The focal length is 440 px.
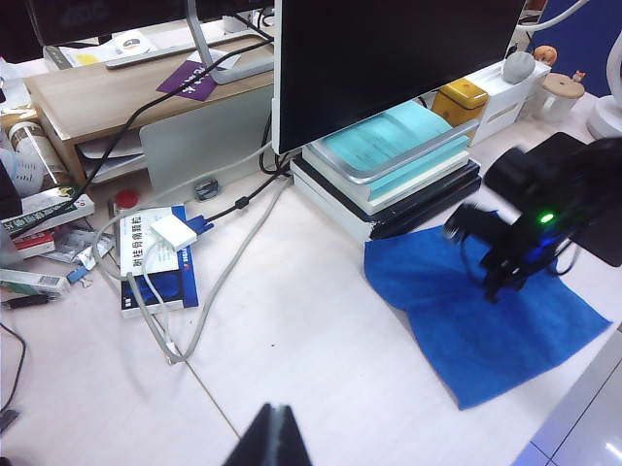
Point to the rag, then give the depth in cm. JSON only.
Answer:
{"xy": [481, 315], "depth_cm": 65.1}

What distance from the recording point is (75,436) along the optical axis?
490 millimetres

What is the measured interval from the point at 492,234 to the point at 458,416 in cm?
23.5

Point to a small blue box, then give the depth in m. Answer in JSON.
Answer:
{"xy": [155, 263], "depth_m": 0.635}

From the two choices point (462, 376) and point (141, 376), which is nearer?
point (141, 376)

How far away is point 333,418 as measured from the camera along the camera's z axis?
529mm

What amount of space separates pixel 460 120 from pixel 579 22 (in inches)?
37.62

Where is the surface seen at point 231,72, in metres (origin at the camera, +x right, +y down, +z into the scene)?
(-0.151, -0.279, 0.763)

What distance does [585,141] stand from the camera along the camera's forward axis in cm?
101.4

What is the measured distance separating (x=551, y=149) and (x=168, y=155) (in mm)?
802

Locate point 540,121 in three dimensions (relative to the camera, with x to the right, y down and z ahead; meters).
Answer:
(0.527, -0.268, 1.057)

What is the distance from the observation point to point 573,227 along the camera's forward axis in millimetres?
481

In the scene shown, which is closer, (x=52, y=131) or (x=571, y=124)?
(x=52, y=131)

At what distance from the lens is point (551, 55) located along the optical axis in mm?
1086

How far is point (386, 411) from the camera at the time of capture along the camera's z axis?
0.54 m

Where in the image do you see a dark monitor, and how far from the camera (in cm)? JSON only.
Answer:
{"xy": [390, 52], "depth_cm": 60.0}

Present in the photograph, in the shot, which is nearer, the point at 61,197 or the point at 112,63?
the point at 61,197

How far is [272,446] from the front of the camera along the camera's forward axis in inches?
3.61

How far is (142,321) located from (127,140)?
0.951ft

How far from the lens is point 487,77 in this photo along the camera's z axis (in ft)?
2.99
